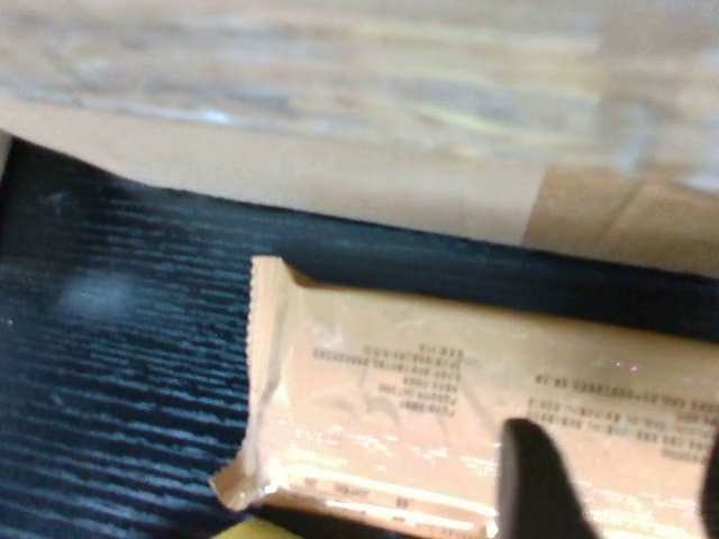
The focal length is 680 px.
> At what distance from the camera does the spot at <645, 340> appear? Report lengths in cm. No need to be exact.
16
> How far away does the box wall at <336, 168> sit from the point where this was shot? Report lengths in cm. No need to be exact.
12
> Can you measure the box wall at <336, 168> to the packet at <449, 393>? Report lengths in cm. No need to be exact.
7
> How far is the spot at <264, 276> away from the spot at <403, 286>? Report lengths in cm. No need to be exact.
4
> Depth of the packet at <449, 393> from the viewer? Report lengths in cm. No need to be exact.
16
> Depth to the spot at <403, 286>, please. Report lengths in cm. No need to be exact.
19
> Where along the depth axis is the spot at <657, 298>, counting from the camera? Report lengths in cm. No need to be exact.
18
